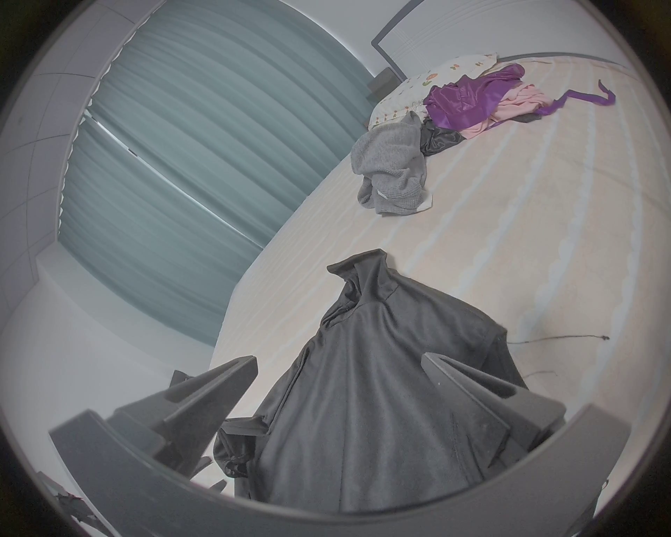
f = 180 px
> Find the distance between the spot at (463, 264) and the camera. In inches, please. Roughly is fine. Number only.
7
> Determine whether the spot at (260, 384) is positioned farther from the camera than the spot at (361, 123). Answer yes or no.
No
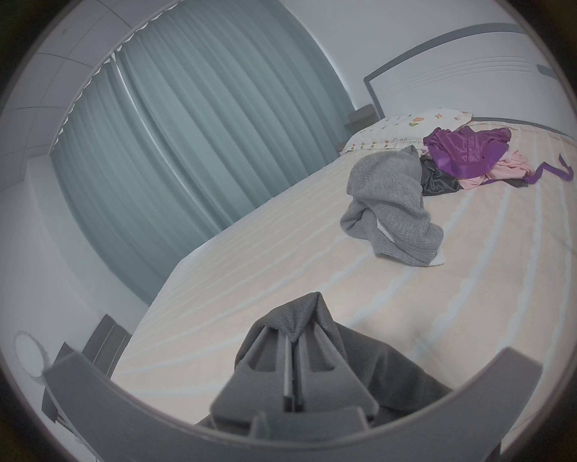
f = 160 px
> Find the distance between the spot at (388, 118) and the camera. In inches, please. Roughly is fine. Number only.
31
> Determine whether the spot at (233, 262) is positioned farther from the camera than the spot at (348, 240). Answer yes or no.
Yes
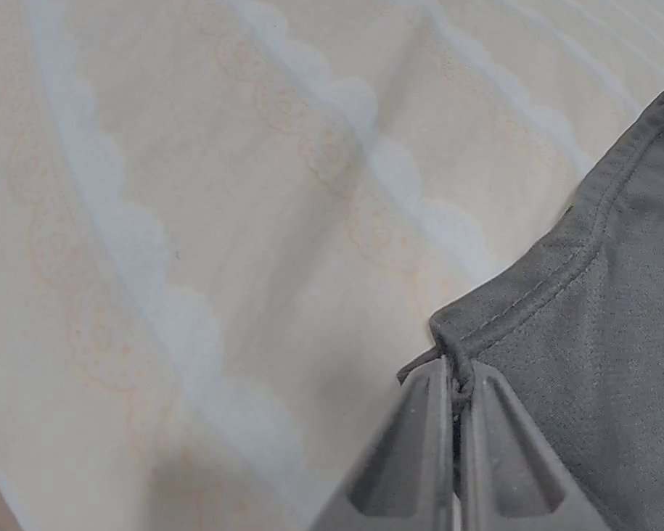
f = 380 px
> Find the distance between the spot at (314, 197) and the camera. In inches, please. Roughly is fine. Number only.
4
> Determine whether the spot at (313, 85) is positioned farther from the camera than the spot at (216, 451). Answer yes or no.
Yes
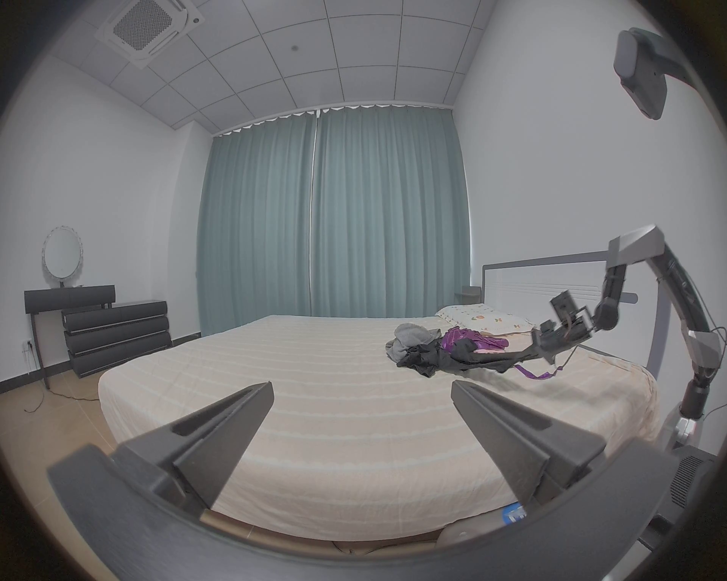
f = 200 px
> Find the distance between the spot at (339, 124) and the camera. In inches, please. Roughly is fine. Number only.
75
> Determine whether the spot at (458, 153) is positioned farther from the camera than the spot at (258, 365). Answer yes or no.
Yes
